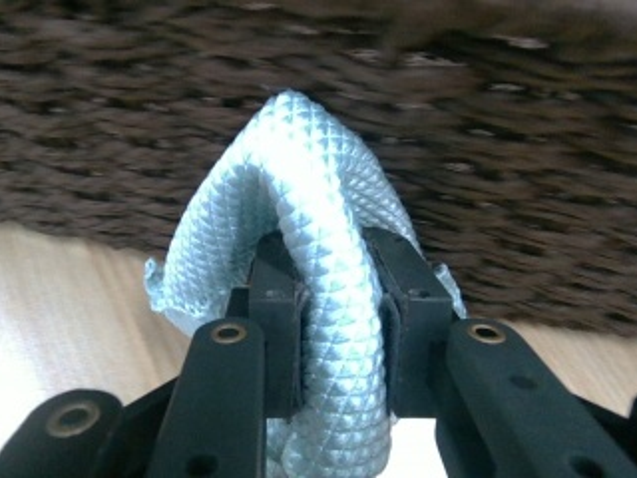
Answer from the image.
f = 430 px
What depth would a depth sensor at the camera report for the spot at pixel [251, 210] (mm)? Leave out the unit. 87
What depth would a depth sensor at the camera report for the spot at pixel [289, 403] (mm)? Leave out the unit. 76
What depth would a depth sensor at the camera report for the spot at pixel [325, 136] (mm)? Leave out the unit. 77
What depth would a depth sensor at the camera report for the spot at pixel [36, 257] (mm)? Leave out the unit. 161
